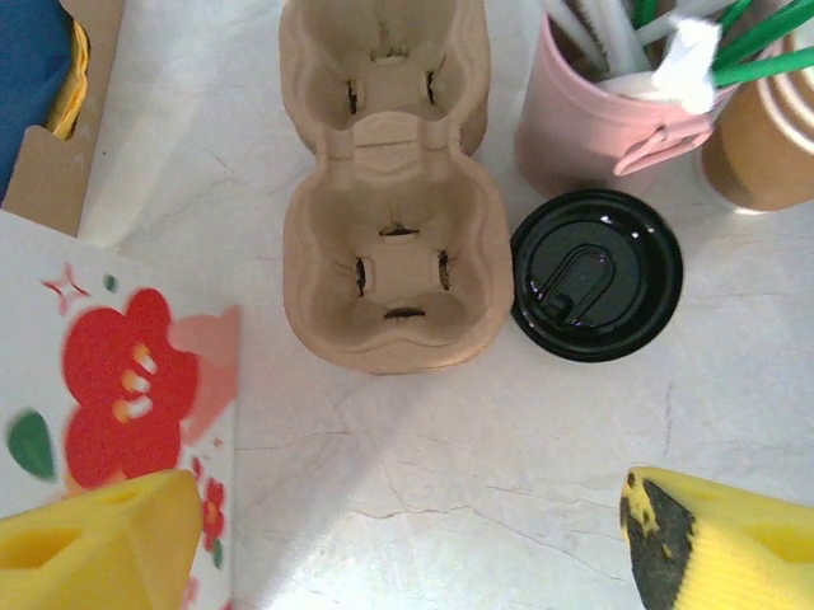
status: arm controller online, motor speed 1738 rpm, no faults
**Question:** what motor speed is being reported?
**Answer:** 1738 rpm

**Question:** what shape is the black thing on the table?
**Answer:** it's round, like a flat disc with a raised rim.

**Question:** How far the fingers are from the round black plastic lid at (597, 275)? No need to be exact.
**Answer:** Roughly 21 cm.

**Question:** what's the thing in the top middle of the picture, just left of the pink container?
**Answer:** it's a brown moulded pulp cup carrier with two holders.

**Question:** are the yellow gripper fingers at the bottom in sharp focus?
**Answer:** no, they look blurry, especially the one on the left.

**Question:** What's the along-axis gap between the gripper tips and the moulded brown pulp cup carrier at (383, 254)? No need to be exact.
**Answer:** 19 cm ahead.

